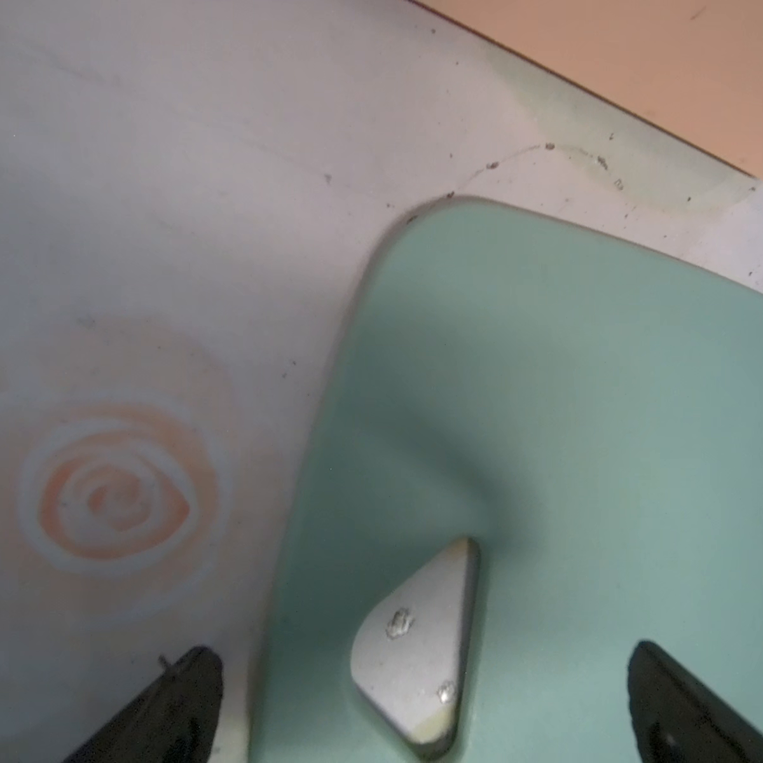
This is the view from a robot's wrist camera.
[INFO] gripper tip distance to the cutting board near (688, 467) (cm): 10.9
